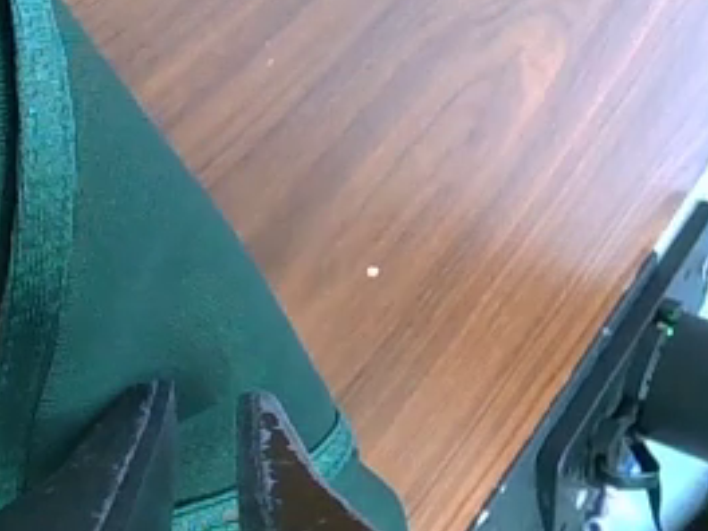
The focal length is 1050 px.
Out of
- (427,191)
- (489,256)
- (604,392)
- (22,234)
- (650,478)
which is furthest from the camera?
(650,478)

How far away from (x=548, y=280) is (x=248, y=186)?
0.668 ft

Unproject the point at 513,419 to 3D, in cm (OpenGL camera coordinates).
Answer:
(5.9, -5.8, -40.0)

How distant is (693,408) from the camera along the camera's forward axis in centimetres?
47.1

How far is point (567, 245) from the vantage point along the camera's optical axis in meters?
0.389

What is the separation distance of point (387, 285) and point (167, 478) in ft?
0.444

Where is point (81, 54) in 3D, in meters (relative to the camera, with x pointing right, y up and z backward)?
(-0.032, 0.025, -0.119)

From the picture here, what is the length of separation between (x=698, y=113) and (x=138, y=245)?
422mm

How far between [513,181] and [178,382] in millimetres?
193

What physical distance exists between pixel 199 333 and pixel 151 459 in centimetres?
3.5

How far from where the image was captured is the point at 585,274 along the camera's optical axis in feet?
1.390

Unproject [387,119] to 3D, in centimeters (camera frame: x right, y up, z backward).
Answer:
(0.7, 3.4, -24.1)

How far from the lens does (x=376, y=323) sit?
0.270m

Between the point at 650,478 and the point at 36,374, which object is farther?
the point at 650,478

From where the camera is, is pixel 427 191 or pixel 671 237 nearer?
pixel 427 191

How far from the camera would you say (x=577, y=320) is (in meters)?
0.436

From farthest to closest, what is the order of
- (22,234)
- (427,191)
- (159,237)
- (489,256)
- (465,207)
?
1. (489,256)
2. (465,207)
3. (427,191)
4. (159,237)
5. (22,234)

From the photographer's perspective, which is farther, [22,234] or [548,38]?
[548,38]

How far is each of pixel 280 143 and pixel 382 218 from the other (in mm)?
55

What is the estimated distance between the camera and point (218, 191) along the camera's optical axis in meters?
0.192

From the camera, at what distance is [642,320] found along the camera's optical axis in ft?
1.601

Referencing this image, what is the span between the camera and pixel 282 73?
0.199 metres

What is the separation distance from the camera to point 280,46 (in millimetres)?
195
